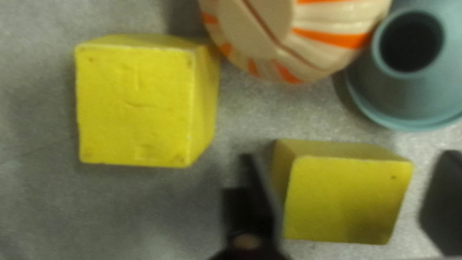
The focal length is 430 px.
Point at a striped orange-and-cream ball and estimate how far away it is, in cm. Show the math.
Position in the image: (295, 6)
Endpoints: (202, 18), (382, 18)
Size in pixels = 382 − 202 = 180 px
True size ≈ 4.7 cm
Distance from the camera = focal length × true size / size in pixels = 430 × 4.7 / 180 = 11.2 cm
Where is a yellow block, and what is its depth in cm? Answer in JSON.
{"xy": [147, 73], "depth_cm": 13.0}
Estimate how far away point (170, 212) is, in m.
0.184
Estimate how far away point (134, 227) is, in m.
0.187
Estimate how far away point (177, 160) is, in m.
0.142
